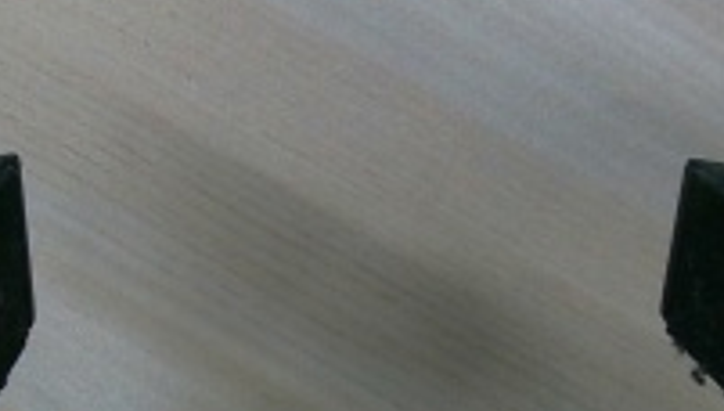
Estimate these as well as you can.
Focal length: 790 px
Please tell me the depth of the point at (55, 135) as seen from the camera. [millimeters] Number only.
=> 127
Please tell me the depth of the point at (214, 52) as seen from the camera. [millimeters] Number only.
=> 129
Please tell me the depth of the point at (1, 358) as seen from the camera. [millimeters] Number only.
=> 86
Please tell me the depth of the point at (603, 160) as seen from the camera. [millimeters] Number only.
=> 136
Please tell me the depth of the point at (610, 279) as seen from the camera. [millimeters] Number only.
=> 136
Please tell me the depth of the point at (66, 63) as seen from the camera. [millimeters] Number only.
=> 127
